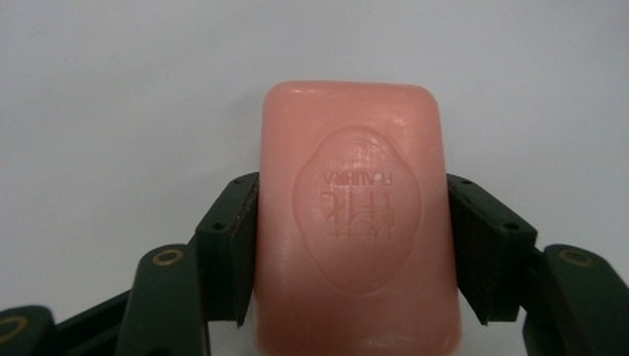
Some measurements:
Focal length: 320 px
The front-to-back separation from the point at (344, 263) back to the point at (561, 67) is 0.06 m.
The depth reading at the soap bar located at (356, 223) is 0.08 m.
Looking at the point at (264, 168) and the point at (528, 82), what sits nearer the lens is the point at (264, 168).
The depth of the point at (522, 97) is 0.13 m.
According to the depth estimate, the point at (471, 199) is 0.08 m from the camera.
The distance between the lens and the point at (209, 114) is 0.12 m.
